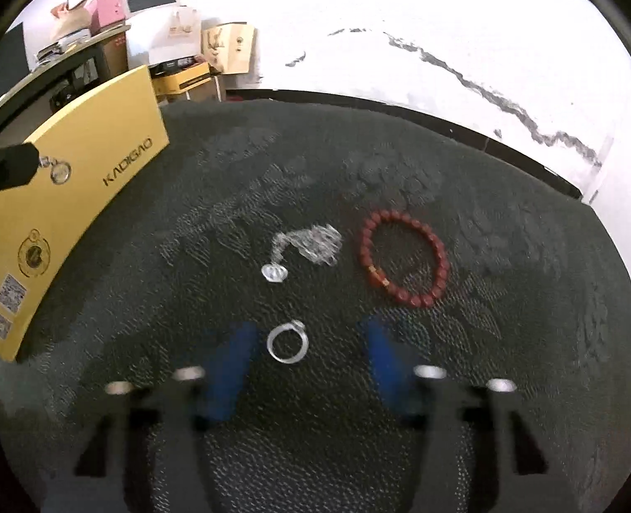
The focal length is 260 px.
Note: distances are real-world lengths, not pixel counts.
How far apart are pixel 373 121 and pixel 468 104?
124.0 centimetres

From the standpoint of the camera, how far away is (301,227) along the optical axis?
0.166 m

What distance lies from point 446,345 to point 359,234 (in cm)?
8.8

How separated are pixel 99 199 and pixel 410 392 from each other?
276 millimetres

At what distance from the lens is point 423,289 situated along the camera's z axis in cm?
13.9

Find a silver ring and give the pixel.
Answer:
[287,343]

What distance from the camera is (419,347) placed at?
118 mm

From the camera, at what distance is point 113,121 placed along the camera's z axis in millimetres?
155

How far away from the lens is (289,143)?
0.234 meters

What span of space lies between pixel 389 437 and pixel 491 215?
7.49 inches

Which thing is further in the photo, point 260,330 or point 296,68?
point 296,68

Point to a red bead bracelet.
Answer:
[404, 259]

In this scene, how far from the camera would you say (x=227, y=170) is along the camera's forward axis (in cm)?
20.8

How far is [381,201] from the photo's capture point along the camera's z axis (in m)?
0.183

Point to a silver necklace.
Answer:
[309,247]

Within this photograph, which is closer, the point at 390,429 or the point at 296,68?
the point at 390,429

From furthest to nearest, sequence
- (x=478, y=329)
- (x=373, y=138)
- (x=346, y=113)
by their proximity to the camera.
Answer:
(x=346, y=113)
(x=373, y=138)
(x=478, y=329)

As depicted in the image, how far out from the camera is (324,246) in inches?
6.15

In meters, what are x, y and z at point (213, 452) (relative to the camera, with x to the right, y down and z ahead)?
(-0.047, 0.091, 0.085)

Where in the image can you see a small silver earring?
(59,172)

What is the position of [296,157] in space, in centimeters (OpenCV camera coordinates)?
(-1.7, -9.0, 21.8)
